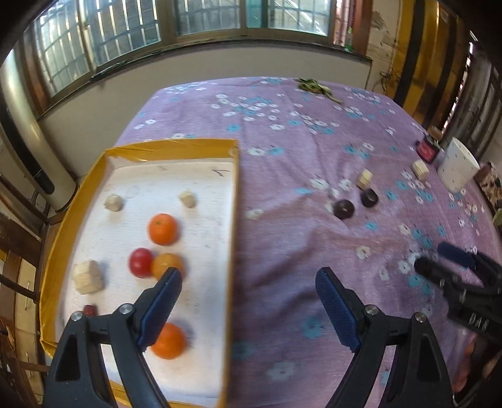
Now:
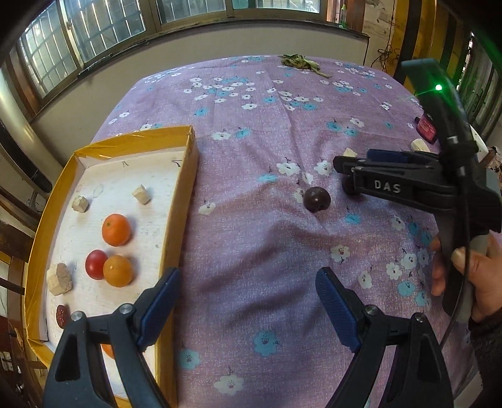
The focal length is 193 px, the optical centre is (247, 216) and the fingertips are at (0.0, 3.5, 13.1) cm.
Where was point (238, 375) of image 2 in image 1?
[289, 360]
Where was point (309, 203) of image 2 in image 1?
[339, 212]
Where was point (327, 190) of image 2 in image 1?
[352, 203]
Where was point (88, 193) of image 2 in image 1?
[119, 193]
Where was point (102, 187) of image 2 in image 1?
[137, 189]
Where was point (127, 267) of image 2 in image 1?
[180, 265]
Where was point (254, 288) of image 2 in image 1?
[301, 281]
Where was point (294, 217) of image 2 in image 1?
[327, 223]
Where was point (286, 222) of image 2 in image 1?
[322, 227]
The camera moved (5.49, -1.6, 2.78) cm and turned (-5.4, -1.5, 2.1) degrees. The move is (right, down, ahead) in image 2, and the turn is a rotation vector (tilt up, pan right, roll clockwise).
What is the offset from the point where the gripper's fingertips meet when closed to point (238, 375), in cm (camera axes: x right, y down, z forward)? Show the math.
Same point in image 1: (289, 360)
Lens distortion: too large to triangulate
Depth ≈ 12.1 cm
Right of the camera ≈ -0.8 cm
Down from the camera ≈ 13.4 cm
From the fingertips = (right, down, depth) - fingertips = (-0.8, 13.4, 12.1) - (0.0, 3.5, 13.1) = (-0.8, 9.9, -1.0) cm
Would the fingertips close on that exact spot? no
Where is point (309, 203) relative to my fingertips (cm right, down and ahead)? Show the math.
Same point in image 1: (339, 212)
Lens distortion: too large to triangulate
Depth ≈ 18.3 cm
Right of the camera ≈ 6.1 cm
Down from the camera ≈ -1.3 cm
From the fingertips = (right, down, depth) - fingertips = (6.1, -1.3, 18.3) - (0.0, 3.5, 13.1) = (6.1, -4.8, 5.2) cm
Would the fingertips close on that exact spot? no
